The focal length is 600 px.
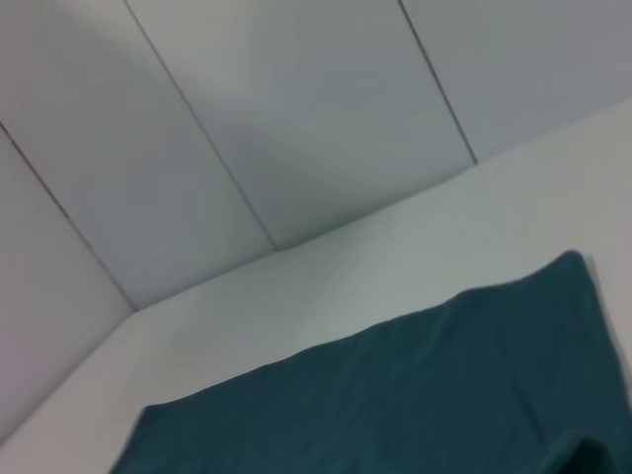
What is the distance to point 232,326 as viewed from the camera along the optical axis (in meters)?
0.865

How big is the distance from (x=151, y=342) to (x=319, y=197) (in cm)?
37.4

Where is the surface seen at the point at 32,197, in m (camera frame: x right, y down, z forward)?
(-0.555, -0.081, 1.159)

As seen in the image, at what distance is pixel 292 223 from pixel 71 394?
0.462 meters

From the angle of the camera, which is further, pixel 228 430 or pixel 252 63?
pixel 252 63

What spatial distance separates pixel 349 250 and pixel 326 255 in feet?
0.157

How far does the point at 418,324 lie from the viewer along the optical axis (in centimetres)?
57.8

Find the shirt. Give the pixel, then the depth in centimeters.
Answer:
(416, 394), 48.1 centimeters

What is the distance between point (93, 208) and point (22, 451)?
1.563ft

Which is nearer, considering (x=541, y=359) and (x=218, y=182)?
(x=541, y=359)

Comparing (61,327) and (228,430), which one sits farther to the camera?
(61,327)

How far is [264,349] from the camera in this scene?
2.393 ft

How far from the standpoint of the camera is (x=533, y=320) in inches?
19.13

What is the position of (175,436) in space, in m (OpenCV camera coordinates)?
(-0.157, 0.212, 0.645)

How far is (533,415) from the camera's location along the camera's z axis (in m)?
0.391

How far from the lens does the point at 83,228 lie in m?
1.204

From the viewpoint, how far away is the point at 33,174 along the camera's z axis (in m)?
1.174

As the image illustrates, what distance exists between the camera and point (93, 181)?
114.6 cm
